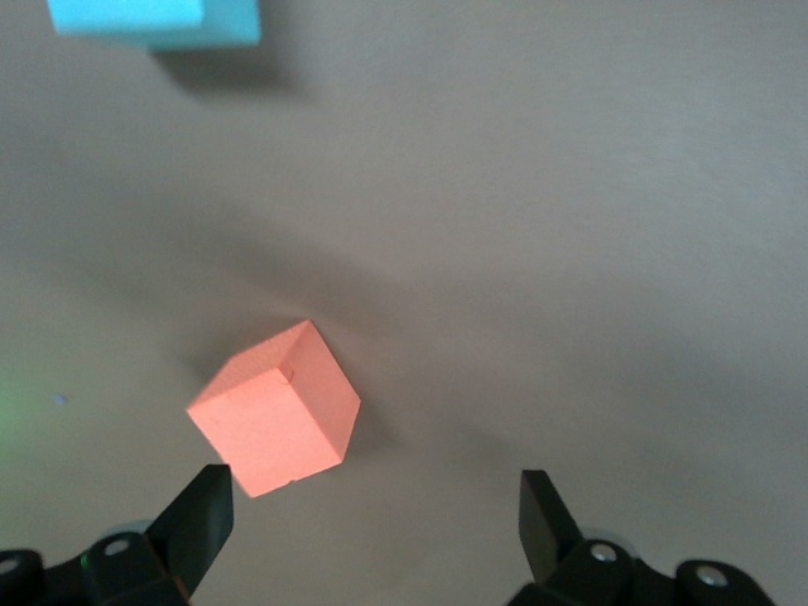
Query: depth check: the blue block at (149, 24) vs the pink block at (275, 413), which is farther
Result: the pink block
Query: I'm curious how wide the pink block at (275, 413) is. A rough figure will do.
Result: approx. 8 cm
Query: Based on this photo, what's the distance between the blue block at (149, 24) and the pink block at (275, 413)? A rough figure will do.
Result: approx. 18 cm
